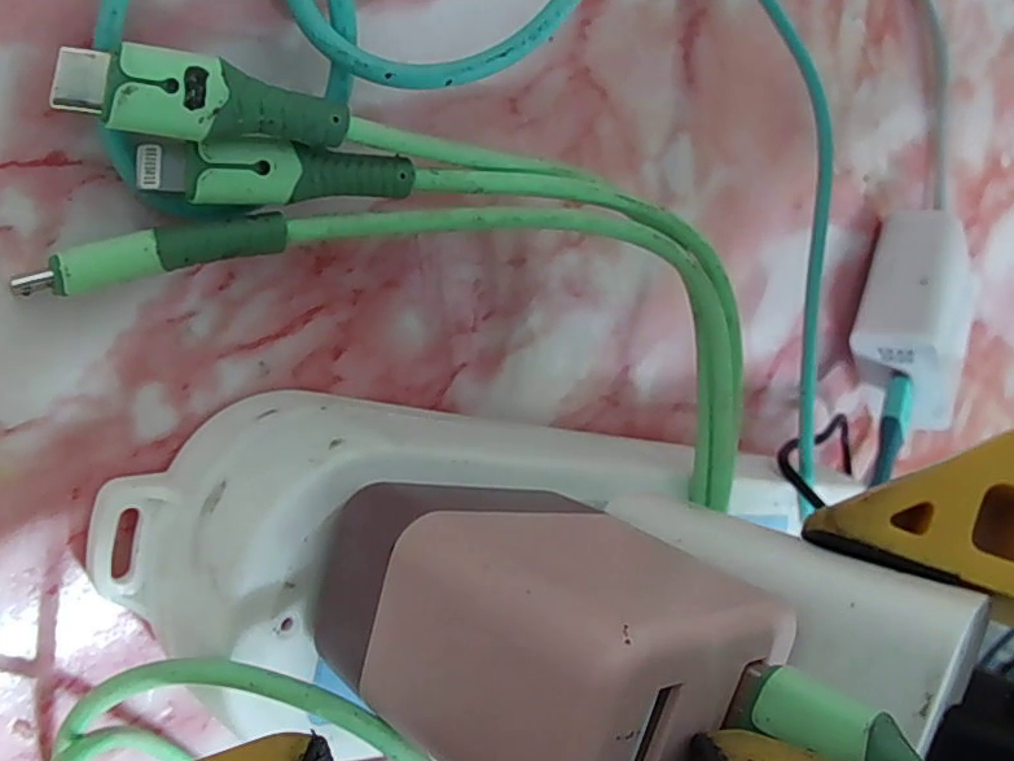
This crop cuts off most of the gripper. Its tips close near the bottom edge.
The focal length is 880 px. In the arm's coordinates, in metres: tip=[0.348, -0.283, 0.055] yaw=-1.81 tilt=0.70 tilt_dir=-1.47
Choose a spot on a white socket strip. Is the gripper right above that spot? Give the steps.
White socket strip: at (241, 476)
Going straight down, the gripper lands at: (456, 743)
Error right in the image: about -0.008 m
Error up in the image: about 0.025 m
Image right, in the arm's axes = (cos(yaw), sin(yaw)) = (cos(-1.81), sin(-1.81)) = (-0.237, -0.972)
Image up, in the arm's axes = (-sin(yaw), cos(yaw)) = (0.972, -0.237)
Move = error right * image right + error up * image up = -0.008 * (-0.237, -0.972) + 0.025 * (0.972, -0.237) = (0.026, 0.002) m
New position = tip + move = (0.348, -0.283) + (0.026, 0.002) = (0.374, -0.281) m
Distance to move = sqrt(0.026^2 + 0.002^2) = 0.026 m
Lined up (within 0.02 m)? 0.026 >= 0.02, so no
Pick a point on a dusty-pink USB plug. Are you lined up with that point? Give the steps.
Dusty-pink USB plug: at (551, 632)
Going straight down, the gripper lands at: (456, 743)
Error right in the image: about -0.001 m
Error up in the image: about 0.024 m
Image right, in the arm's axes = (cos(yaw), sin(yaw)) = (cos(-1.81), sin(-1.81)) = (-0.237, -0.972)
Image up, in the arm's axes = (-sin(yaw), cos(yaw)) = (0.972, -0.237)
Move = error right * image right + error up * image up = -0.001 * (-0.237, -0.972) + 0.024 * (0.972, -0.237) = (0.024, -0.005) m
New position = tip + move = (0.348, -0.283) + (0.024, -0.005) = (0.372, -0.288) m
Distance to move = sqrt(0.024^2 + (-0.005)^2) = 0.025 m
Lined up (within 0.02 m)? 0.025 >= 0.02, so no
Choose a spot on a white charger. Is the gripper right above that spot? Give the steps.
White charger: at (909, 322)
Going straight down, the gripper lands at: (456, 743)
Error right in the image: about 0.186 m
Error up in the image: about 0.017 m
Image right, in the arm's axes = (cos(yaw), sin(yaw)) = (cos(-1.81), sin(-1.81)) = (-0.237, -0.972)
Image up, in the arm's axes = (-sin(yaw), cos(yaw)) = (0.972, -0.237)
Move = error right * image right + error up * image up = 0.186 * (-0.237, -0.972) + 0.017 * (0.972, -0.237) = (-0.028, -0.185) m
New position = tip + move = (0.348, -0.283) + (-0.028, -0.185) = (0.320, -0.468) m
Distance to move = sqrt((-0.028)^2 + (-0.185)^2) = 0.187 m
Lined up (within 0.02 m)? 0.187 >= 0.02, so no
